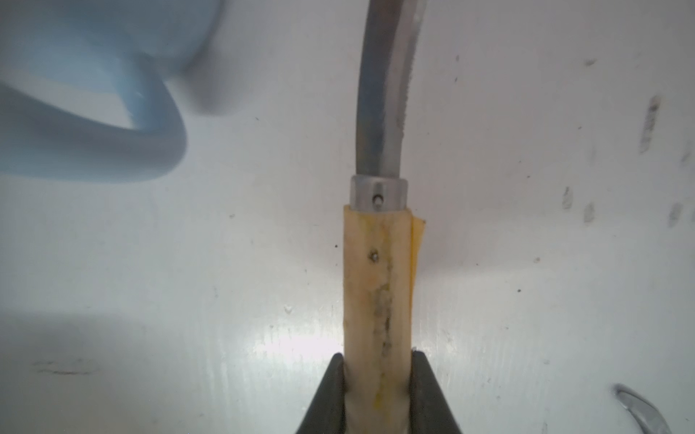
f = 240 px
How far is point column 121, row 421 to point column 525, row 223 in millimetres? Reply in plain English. Roughly 235 mm in a straight line.
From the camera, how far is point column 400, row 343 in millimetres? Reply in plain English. Point column 400, row 343 sits about 69 mm away.
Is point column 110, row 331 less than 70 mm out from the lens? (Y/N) N
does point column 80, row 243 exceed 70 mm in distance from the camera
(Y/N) Y
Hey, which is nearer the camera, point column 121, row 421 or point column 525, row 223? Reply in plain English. I'd say point column 525, row 223.
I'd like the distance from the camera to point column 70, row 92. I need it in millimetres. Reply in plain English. Around 97 mm.
